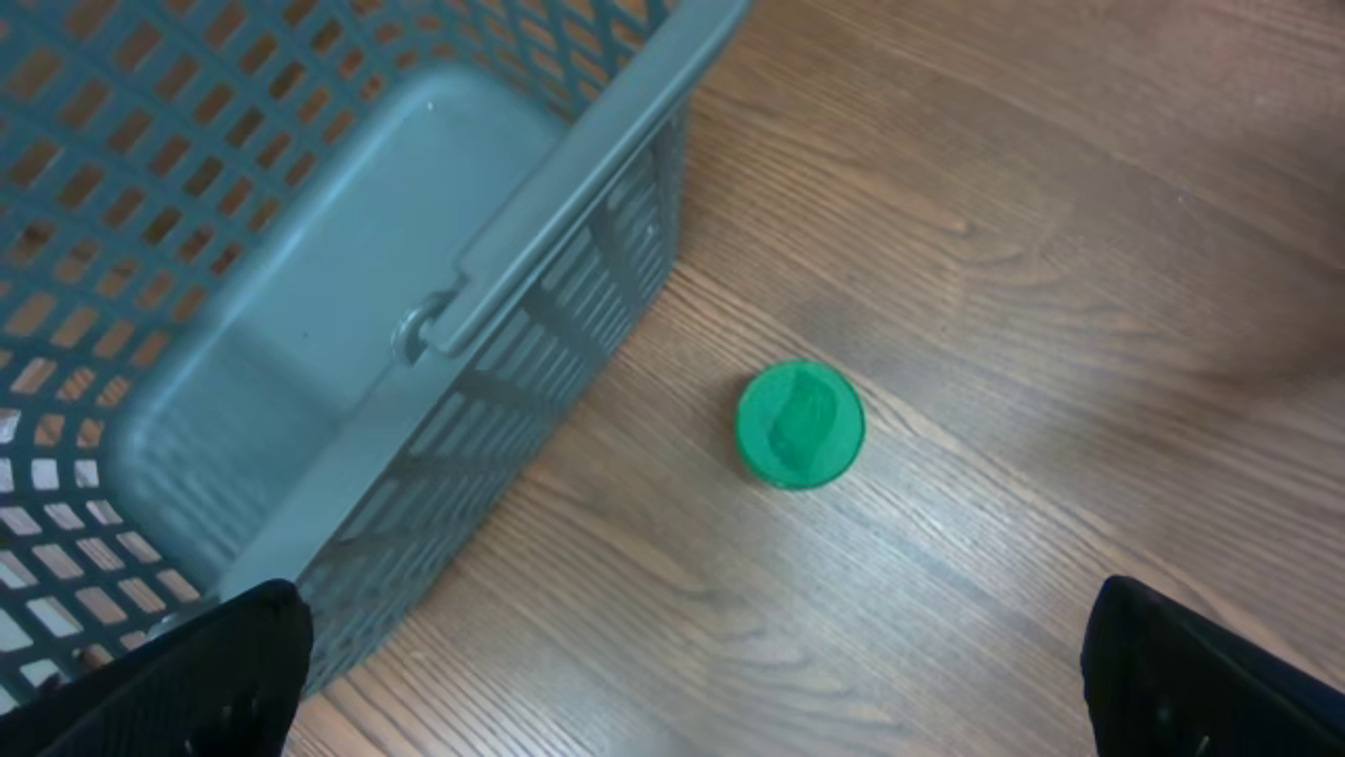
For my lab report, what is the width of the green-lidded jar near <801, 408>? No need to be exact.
About 64 millimetres
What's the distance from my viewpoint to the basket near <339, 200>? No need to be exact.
About 445 millimetres
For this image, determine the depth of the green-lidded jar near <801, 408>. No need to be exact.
About 349 millimetres
